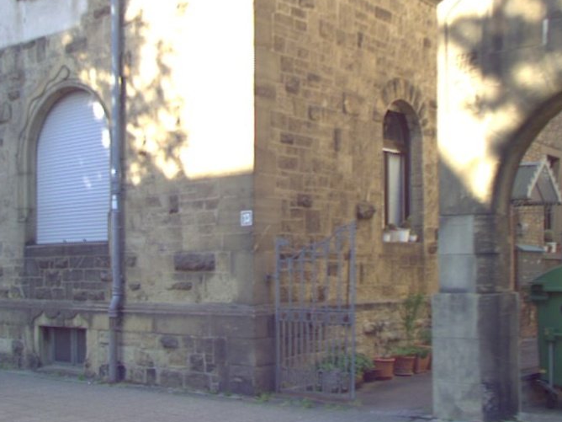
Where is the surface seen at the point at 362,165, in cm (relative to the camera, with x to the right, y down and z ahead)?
(105, -58, 1133)

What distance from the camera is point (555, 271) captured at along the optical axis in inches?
330

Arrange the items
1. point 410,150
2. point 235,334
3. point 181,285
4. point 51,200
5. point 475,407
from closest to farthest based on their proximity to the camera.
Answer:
point 475,407
point 235,334
point 181,285
point 51,200
point 410,150

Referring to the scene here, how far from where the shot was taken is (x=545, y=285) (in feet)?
27.8

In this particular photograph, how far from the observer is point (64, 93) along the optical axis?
38.2 feet

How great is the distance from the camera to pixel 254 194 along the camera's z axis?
31.0ft

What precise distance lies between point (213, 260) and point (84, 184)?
2.77m

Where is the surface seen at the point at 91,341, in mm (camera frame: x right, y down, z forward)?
(-2515, 1673, 10833)

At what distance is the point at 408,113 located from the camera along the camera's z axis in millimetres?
12771

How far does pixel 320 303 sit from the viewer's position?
1045cm

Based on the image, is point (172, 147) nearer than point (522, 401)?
No

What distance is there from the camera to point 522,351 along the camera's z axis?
320 inches

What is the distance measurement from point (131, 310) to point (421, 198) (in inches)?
191

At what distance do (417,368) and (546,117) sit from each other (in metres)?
4.44

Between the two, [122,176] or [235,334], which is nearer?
[235,334]

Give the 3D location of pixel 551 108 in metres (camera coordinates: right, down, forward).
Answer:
(2.36, -0.87, 7.75)

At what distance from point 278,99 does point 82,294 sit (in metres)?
3.68

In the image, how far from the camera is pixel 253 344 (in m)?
9.24

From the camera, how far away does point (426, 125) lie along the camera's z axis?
12.9 meters

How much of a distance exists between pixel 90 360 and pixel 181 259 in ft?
6.71

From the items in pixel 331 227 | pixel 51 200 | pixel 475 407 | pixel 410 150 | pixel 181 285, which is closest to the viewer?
pixel 475 407

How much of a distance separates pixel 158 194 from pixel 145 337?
172 centimetres
